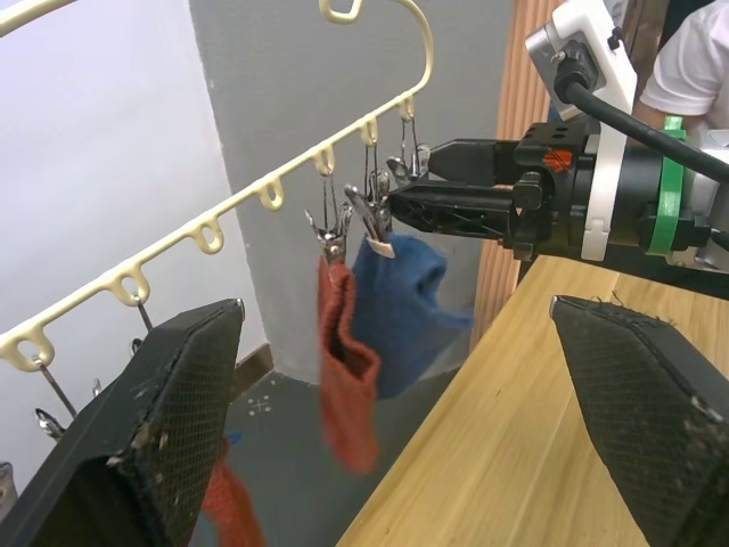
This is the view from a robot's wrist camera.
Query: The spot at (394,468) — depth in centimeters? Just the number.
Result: 35
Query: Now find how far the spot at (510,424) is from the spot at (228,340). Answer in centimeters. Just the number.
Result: 34
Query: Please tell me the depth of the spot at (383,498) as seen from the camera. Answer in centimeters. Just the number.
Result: 33
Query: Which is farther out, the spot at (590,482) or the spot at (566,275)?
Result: spot at (566,275)
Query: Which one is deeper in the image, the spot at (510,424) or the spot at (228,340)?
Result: spot at (510,424)
